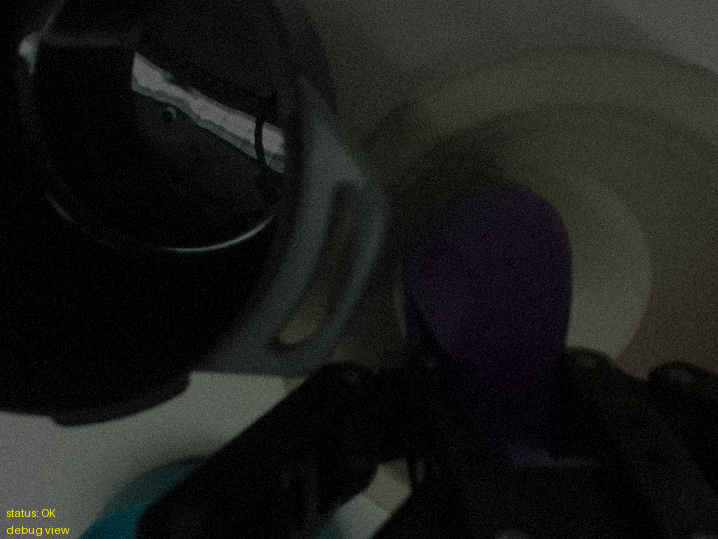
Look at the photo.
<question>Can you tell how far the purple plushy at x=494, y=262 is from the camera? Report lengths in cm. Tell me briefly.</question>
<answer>Close to 13.5 centimetres.</answer>
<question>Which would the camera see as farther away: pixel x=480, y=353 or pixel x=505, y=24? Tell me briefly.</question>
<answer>Pixel x=505, y=24, by depth.</answer>
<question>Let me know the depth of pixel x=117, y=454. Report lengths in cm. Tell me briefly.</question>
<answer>About 22.5 centimetres from the camera.</answer>
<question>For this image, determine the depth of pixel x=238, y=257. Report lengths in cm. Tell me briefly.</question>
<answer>It's about 18.2 centimetres away.</answer>
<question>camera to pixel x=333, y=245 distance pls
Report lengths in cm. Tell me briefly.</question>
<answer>I'd estimate 11.1 centimetres.</answer>
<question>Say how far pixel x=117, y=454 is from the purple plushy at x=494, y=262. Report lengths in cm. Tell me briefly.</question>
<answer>Just about 17.7 centimetres.</answer>
